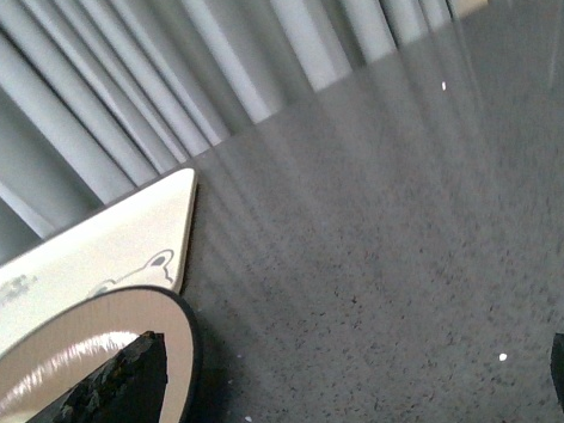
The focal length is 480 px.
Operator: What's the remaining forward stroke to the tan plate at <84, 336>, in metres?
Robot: Something like 0.176 m.
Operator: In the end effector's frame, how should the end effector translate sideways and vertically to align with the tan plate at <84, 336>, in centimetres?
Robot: Move 16.5 cm left and 15.4 cm down.
